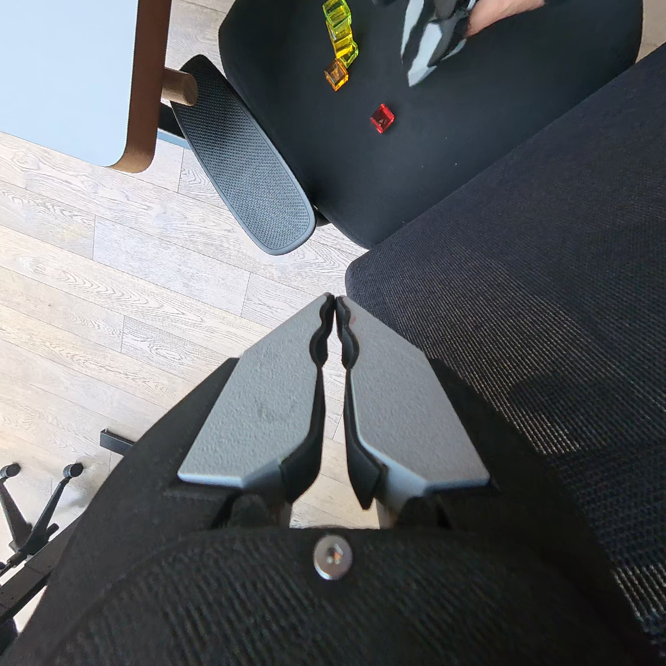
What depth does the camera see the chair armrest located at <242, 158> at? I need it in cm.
~39.5 cm
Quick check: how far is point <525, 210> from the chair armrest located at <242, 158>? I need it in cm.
~32.5 cm
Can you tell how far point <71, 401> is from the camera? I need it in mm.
~1440 mm
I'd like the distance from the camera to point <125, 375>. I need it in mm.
~1337 mm
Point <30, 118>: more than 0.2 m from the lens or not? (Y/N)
Y
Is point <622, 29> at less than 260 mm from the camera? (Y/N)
N
